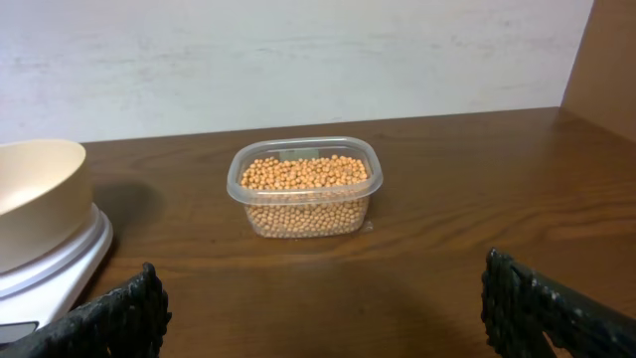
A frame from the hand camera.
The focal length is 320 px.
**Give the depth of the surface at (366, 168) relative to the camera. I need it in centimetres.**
35.8

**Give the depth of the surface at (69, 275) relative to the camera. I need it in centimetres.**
29.0

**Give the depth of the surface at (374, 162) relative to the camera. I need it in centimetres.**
35.0

